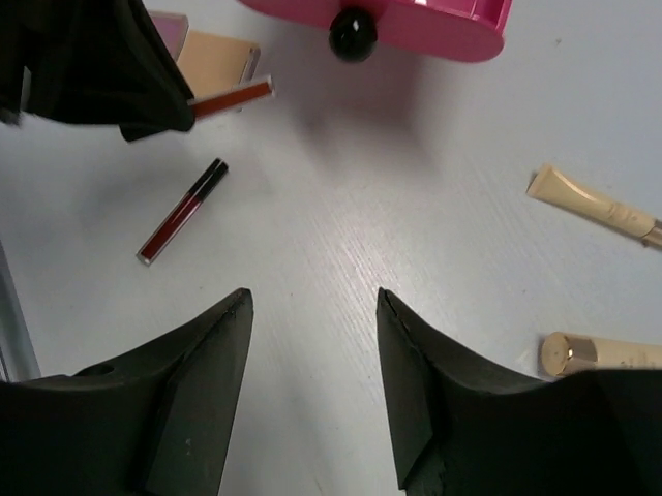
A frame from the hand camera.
### What's the distance to pixel (204, 433) from the camera position?
3.7 inches

### Could you estimate how far pixel (40, 133) is from the camera?
14.0 inches

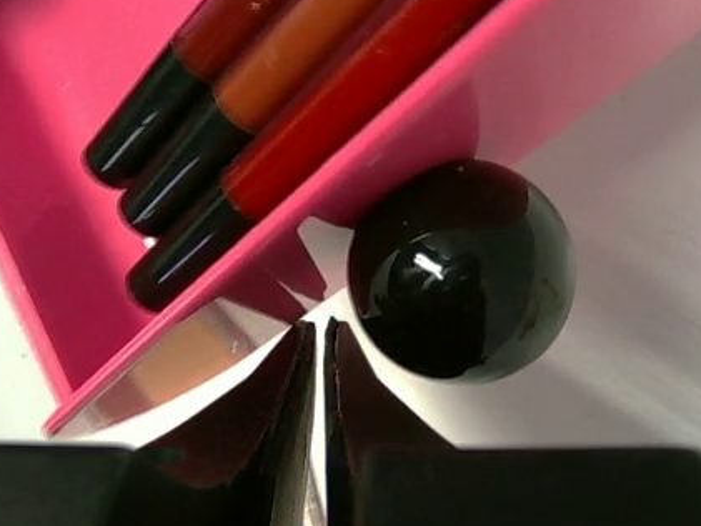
### What's the distance to pixel (387, 288) from the camera position?
4.2 inches

### Could you estimate how far pixel (200, 163) is from the camera?
5.1 inches

